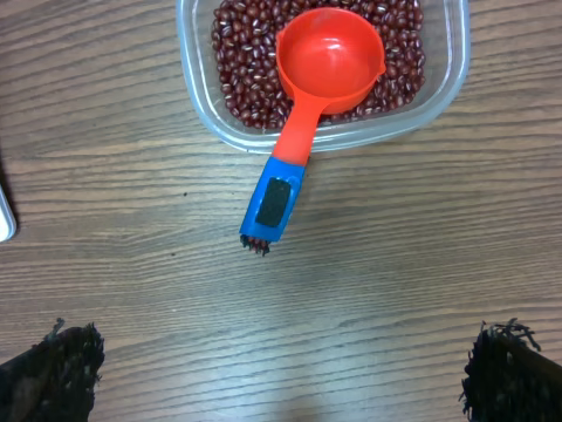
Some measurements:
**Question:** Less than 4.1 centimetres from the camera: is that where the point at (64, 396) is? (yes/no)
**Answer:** No.

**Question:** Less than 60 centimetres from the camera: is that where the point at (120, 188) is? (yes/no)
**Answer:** Yes.

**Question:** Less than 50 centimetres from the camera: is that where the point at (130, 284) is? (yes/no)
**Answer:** Yes.

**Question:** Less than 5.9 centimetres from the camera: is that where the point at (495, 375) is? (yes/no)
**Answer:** No.

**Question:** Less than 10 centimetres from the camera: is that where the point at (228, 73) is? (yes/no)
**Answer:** No.

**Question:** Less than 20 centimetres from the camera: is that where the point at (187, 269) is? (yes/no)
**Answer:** No.

